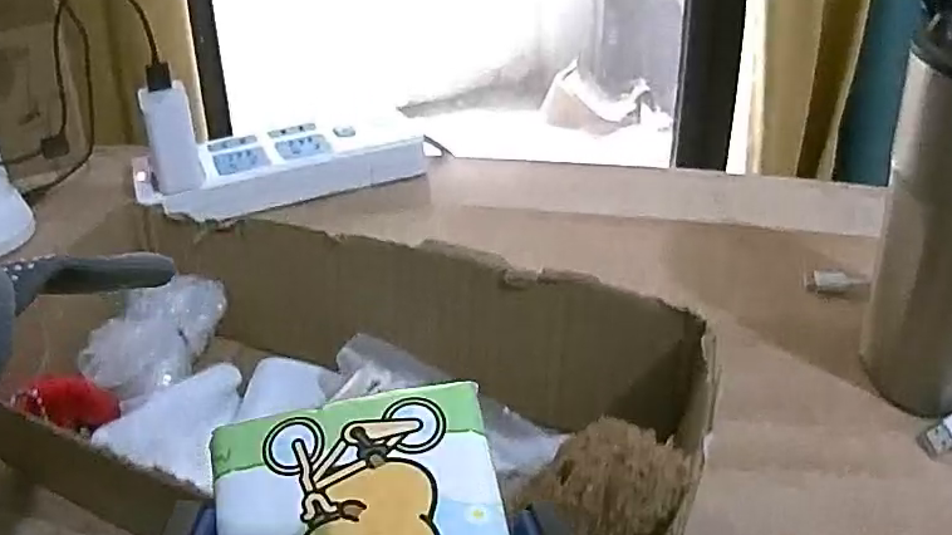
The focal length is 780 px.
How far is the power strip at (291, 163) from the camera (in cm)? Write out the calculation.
Real span ≈ 18.5 cm
Edge pixels: (137, 198), (420, 134)
Apparent span = sqrt((420 - 137)^2 + (198 - 134)^2) = 290 px
Depth = focal length * real span / apparent span = 780 * 18.5 / 290 = 49.8 cm
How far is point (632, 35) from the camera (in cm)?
230.6
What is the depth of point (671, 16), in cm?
213.3
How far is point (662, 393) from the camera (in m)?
0.268
